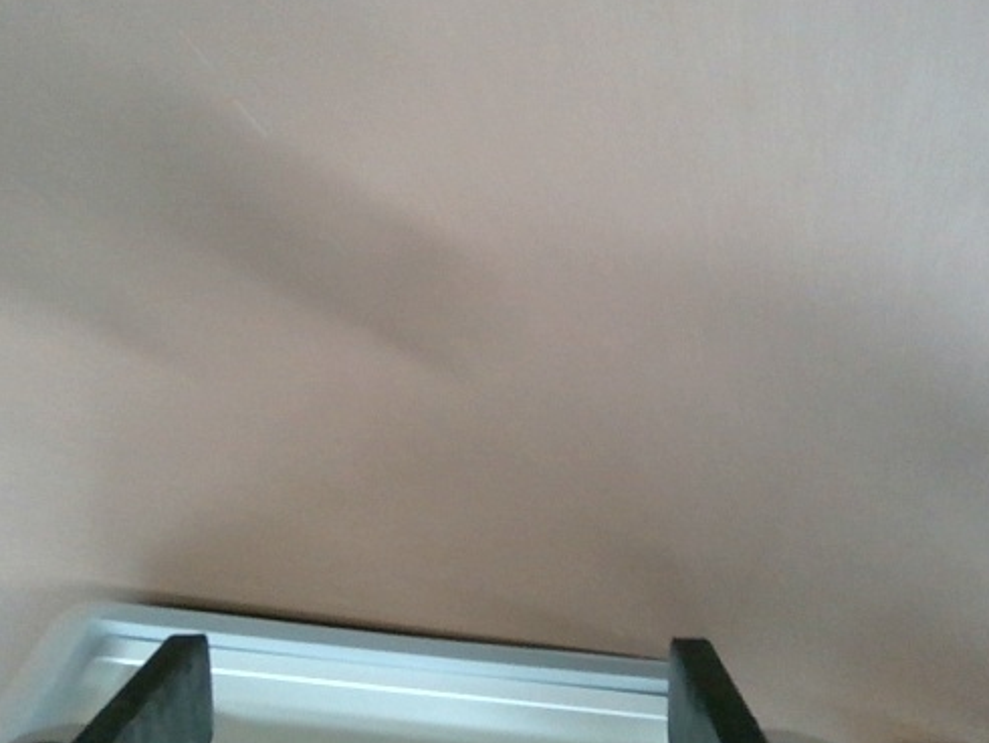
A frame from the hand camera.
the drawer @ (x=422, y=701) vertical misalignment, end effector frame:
3.4 in down
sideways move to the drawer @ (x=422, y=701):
0.7 in to the left
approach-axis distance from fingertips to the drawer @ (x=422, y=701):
6.3 in
